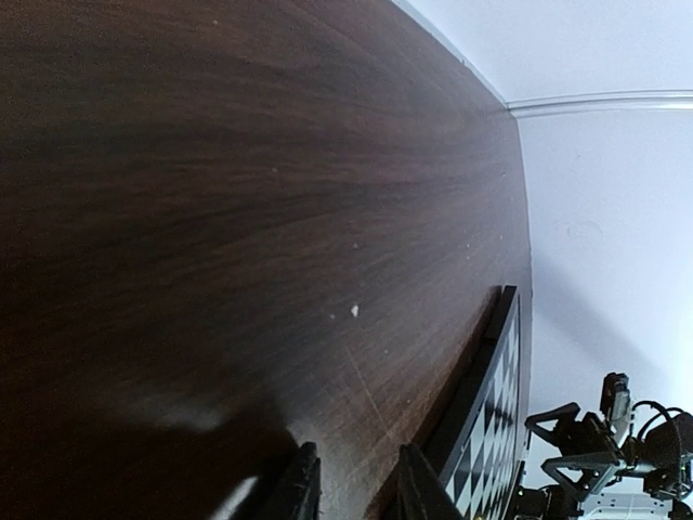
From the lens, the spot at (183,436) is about 6.2 centimetres away.
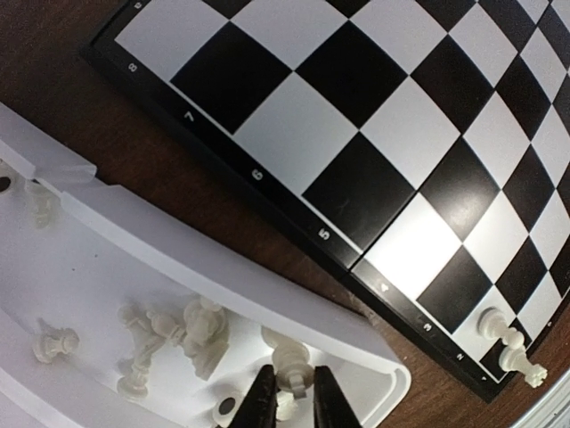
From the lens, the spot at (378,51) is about 9.8 centimetres away.
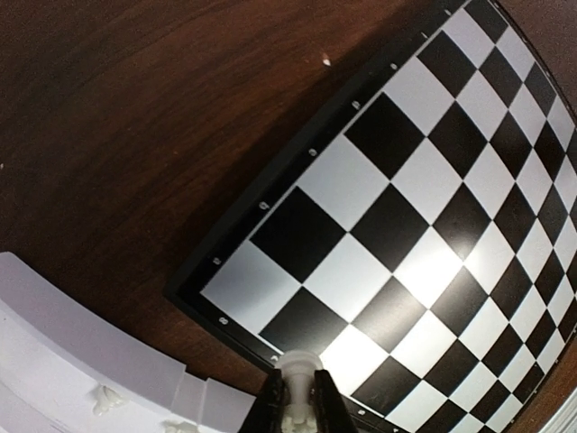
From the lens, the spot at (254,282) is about 13.2 centimetres away.
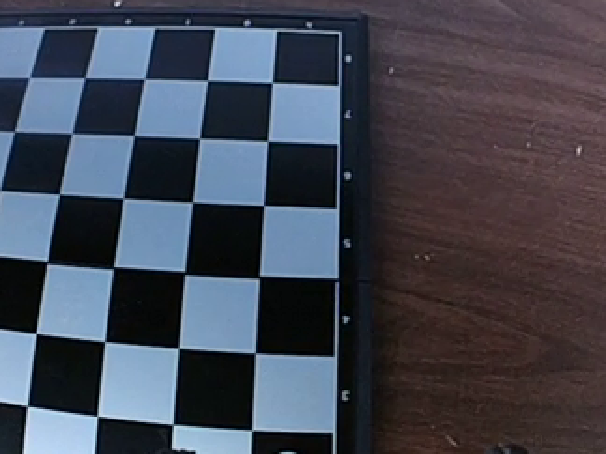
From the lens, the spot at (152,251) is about 26.9 centimetres away.
